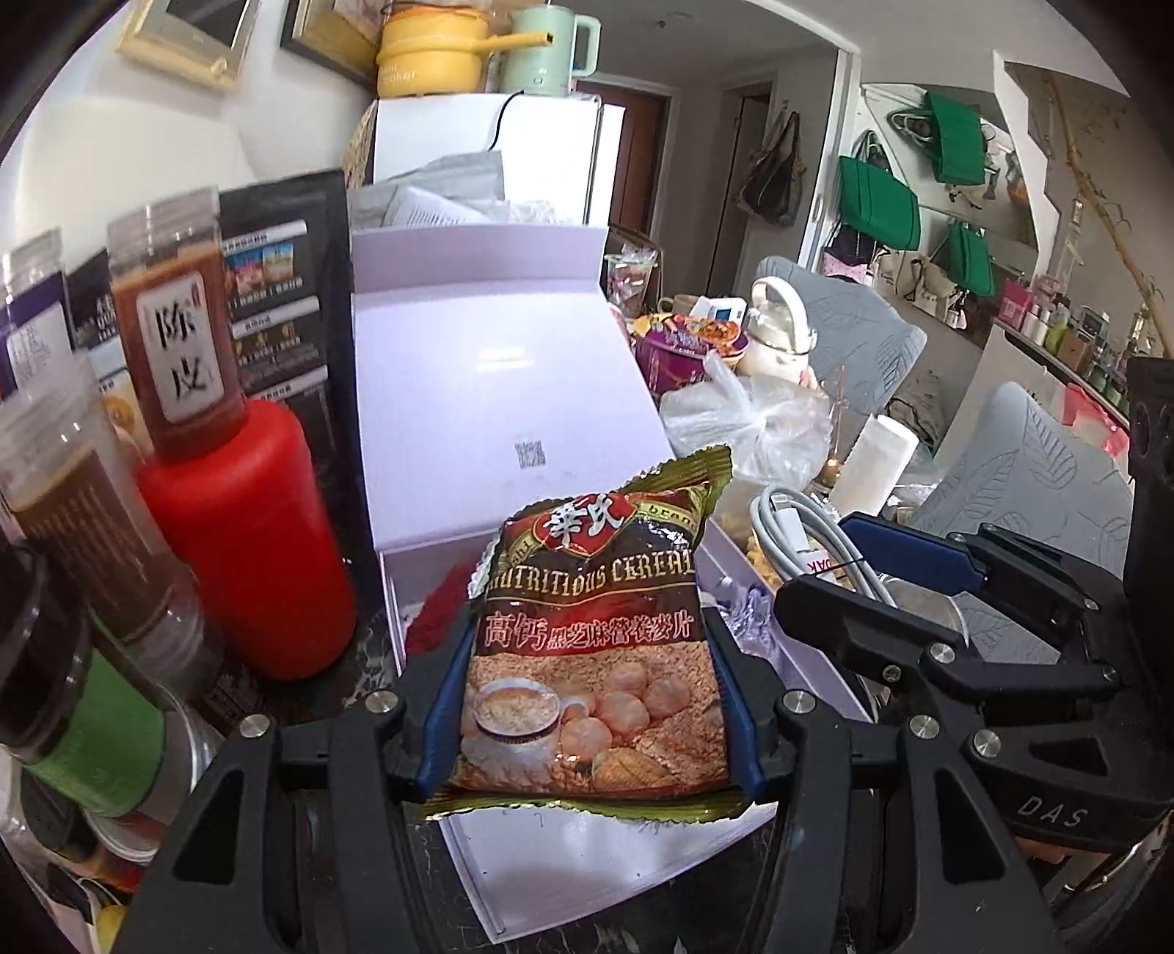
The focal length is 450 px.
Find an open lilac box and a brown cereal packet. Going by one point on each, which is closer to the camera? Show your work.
Open lilac box: pixel (478, 382), depth ≈ 31.1 cm
Brown cereal packet: pixel (588, 661), depth ≈ 8.9 cm
Comparison: 8.9 < 31.1
Closer to the camera: brown cereal packet
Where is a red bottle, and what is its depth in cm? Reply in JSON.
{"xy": [250, 544], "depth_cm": 16.4}
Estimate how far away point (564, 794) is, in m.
0.078
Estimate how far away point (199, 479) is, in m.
0.143
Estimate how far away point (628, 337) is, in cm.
50.1
